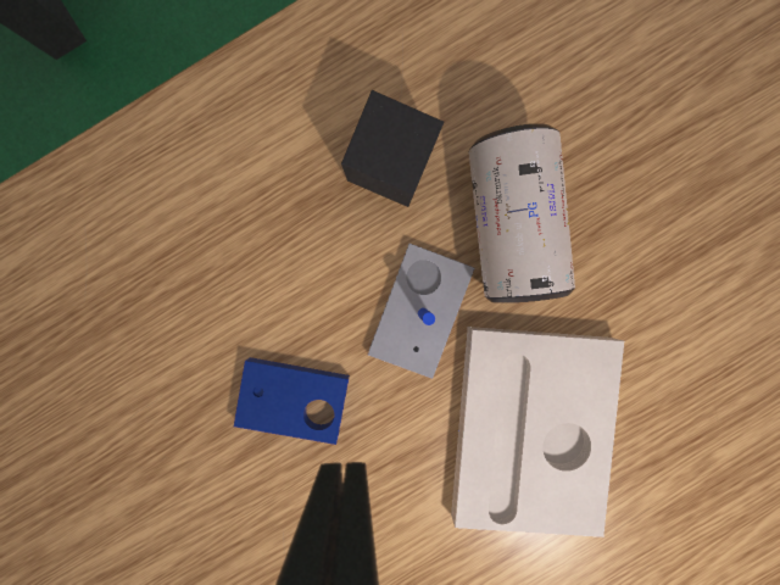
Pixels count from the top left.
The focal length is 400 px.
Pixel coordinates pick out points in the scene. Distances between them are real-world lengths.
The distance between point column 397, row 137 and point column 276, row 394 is 22 centimeters.
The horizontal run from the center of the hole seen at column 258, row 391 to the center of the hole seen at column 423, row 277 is 17 centimeters.
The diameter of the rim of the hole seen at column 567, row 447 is 4 centimeters.
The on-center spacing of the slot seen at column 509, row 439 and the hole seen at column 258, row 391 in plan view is 21 centimeters.
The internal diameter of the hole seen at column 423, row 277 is 3 centimeters.
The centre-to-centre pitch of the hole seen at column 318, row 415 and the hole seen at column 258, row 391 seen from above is 5 centimeters.
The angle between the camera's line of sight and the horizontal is 87°.
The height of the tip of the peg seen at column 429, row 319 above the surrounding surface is 4 centimeters.
